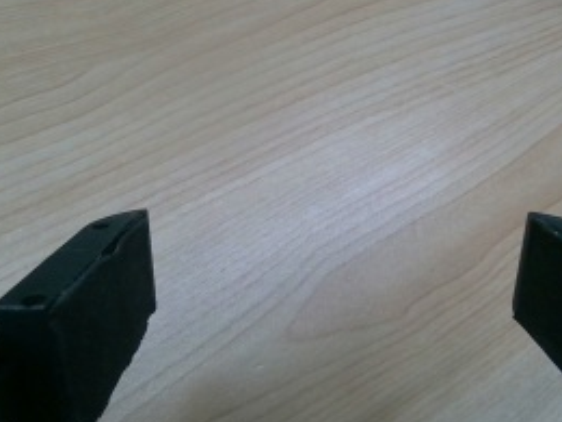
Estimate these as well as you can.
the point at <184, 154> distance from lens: 164 mm
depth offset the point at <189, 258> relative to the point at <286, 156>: -23 mm
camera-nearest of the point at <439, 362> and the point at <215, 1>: the point at <439, 362>
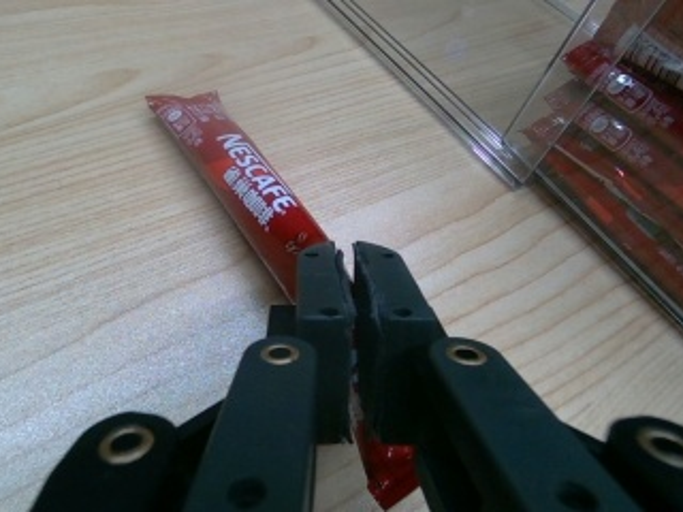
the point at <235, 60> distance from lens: 188 mm
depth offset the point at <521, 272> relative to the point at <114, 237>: 31 mm
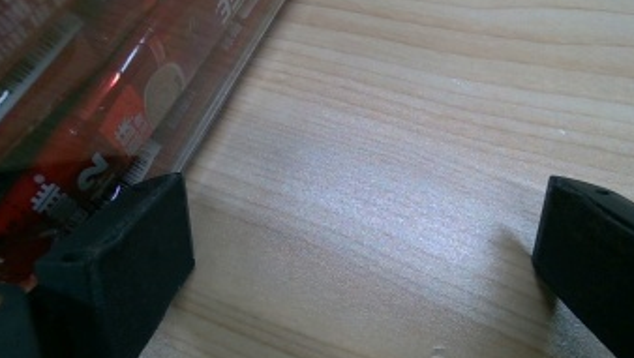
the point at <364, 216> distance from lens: 128 mm
